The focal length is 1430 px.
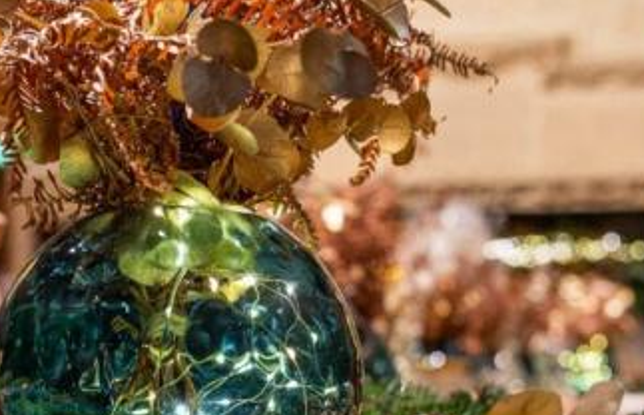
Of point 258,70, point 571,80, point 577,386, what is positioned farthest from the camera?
point 571,80

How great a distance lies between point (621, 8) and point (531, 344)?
430 centimetres

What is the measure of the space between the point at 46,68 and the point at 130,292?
106 millimetres

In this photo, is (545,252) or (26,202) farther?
(545,252)

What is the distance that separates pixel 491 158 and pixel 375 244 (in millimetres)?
5456

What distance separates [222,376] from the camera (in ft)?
1.96

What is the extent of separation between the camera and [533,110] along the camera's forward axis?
7309mm

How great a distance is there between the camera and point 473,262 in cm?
301

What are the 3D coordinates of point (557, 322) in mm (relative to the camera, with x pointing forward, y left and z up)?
(3368, -557, -271)

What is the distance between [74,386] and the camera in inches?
23.5

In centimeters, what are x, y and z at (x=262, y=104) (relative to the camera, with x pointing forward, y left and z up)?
(66, 3, 5)

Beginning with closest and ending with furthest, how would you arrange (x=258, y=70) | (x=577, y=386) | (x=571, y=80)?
(x=258, y=70)
(x=577, y=386)
(x=571, y=80)

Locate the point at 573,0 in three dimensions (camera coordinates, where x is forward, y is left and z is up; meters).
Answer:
(7.33, -1.29, 1.06)

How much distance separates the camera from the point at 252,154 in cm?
64

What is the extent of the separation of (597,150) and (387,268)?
5314 millimetres

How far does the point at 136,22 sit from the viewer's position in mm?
629

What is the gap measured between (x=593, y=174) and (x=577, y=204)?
0.18 m

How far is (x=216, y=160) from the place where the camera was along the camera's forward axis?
675mm

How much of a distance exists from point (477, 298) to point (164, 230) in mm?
2322

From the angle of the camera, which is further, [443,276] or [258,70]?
[443,276]

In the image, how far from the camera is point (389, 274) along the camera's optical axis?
201 cm

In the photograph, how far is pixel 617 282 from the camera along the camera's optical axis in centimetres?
716
